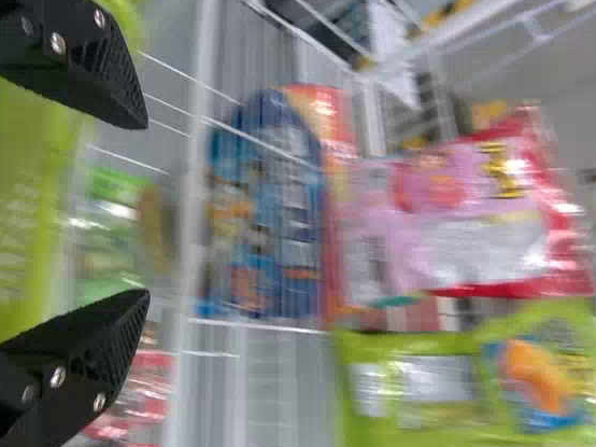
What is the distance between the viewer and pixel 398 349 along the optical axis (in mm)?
340

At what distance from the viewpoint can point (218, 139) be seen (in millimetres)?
526

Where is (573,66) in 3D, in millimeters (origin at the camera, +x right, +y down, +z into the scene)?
(1008, -575, 1498)

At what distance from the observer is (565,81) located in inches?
60.18

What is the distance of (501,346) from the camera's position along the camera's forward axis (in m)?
0.325

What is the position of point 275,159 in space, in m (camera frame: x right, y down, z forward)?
(-0.025, -0.073, 0.482)

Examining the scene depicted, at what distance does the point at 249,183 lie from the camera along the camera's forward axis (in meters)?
0.487

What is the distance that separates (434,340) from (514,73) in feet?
5.329

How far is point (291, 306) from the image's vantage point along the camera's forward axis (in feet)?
1.469

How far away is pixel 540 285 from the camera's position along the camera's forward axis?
336 mm

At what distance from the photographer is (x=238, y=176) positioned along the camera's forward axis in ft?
1.622

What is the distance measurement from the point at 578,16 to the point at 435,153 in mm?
1540

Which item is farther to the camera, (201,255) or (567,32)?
(567,32)

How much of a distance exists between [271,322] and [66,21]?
381 millimetres

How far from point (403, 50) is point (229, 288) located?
0.360 metres

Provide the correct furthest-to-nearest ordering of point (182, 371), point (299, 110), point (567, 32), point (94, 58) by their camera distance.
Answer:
point (567, 32)
point (299, 110)
point (182, 371)
point (94, 58)

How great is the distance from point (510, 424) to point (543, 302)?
0.098 meters

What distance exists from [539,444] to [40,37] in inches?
14.33

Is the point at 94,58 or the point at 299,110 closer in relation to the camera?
the point at 94,58

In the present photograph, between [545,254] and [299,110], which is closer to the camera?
[545,254]

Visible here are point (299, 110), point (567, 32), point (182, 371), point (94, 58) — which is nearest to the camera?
point (94, 58)

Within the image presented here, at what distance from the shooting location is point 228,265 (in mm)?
477

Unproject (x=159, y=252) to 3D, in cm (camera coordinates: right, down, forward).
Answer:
(-17.3, 3.6, 53.4)
